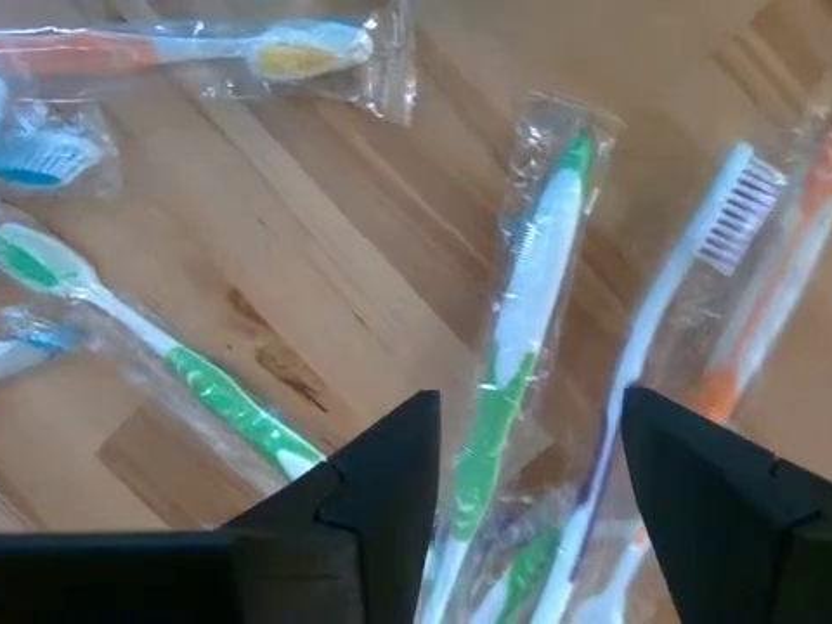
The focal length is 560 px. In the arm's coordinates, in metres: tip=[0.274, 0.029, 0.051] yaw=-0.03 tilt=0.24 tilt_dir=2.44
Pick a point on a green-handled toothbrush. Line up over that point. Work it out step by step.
Green-handled toothbrush: at (28, 253)
Where the gripper would land: (560, 334)
Offset right in the image ~ -0.165 m
Offset up in the image ~ 0.022 m
Image right, in the arm's axes = (cos(yaw), sin(yaw)) = (cos(-0.03), sin(-0.03)) = (1.000, -0.030)
Image up, in the arm's axes = (-sin(yaw), cos(yaw)) = (0.030, 1.000)
Move = offset right * image right + offset up * image up = -0.165 * (1.000, -0.030) + 0.022 * (0.030, 1.000) = (-0.164, 0.027) m
Target = tip + move = (0.274, 0.029) + (-0.164, 0.027) = (0.110, 0.056) m
Distance to move = sqrt((-0.164)**2 + 0.027**2) = 0.166 m
Lined up to begin with (within 0.02 m)? 0.166 >= 0.02, so no
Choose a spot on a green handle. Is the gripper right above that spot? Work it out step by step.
Green handle: at (212, 387)
Where the gripper would land: (560, 334)
Offset right in the image ~ -0.110 m
Offset up in the image ~ -0.021 m
Image right, in the arm's axes = (cos(yaw), sin(yaw)) = (cos(-0.03), sin(-0.03)) = (1.000, -0.030)
Image up, in the arm's axes = (-sin(yaw), cos(yaw)) = (0.030, 1.000)
Move = offset right * image right + offset up * image up = -0.110 * (1.000, -0.030) + (-0.021) * (0.030, 1.000) = (-0.111, -0.018) m
Target = tip + move = (0.274, 0.029) + (-0.111, -0.018) = (0.163, 0.011) m
Distance to move = sqrt((-0.111)**2 + (-0.018)**2) = 0.112 m
Lined up (within 0.02 m)? 0.112 >= 0.02, so no
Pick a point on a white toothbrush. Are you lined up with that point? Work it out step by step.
White toothbrush: at (747, 188)
Where the gripper would land: (560, 334)
Offset right in the image ~ 0.047 m
Offset up in the image ~ 0.041 m
Image right, in the arm's axes = (cos(yaw), sin(yaw)) = (cos(-0.03), sin(-0.03)) = (1.000, -0.030)
Image up, in the arm's axes = (-sin(yaw), cos(yaw)) = (0.030, 1.000)
Move = offset right * image right + offset up * image up = 0.047 * (1.000, -0.030) + 0.041 * (0.030, 1.000) = (0.048, 0.040) m
Target = tip + move = (0.274, 0.029) + (0.048, 0.040) = (0.322, 0.069) m
Distance to move = sqrt(0.048**2 + 0.040**2) = 0.062 m
Lined up (within 0.02 m)? 0.062 >= 0.02, so no
